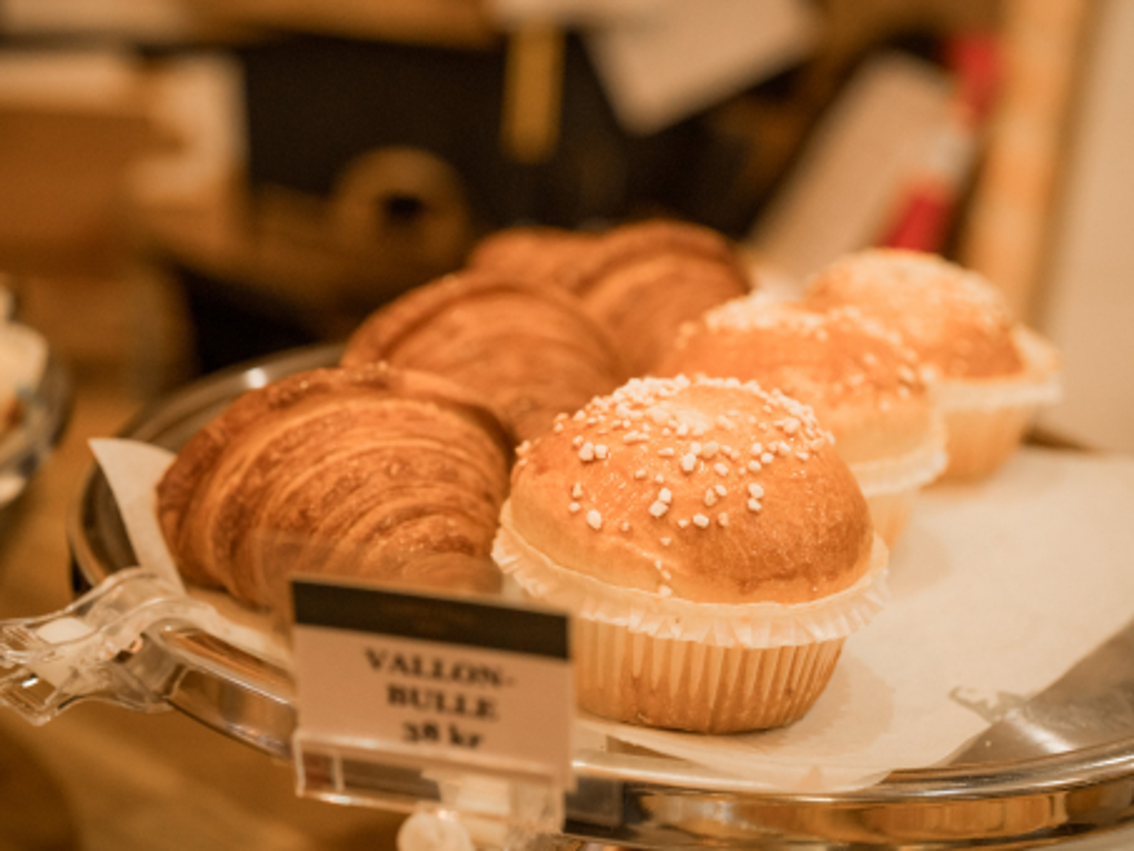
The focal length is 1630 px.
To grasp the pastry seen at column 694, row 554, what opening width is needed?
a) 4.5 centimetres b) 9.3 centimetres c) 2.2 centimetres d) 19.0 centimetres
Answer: b)
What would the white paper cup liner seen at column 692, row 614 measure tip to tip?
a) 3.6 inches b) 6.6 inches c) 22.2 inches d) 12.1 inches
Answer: a)
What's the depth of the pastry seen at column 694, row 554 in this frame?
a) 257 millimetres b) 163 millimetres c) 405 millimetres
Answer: c)
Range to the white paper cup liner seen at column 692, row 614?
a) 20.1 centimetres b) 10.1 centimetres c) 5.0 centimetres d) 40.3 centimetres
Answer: d)
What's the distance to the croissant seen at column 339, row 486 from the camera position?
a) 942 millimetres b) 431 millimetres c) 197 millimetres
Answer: b)
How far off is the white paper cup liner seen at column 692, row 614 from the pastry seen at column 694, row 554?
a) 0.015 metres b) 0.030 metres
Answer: a)
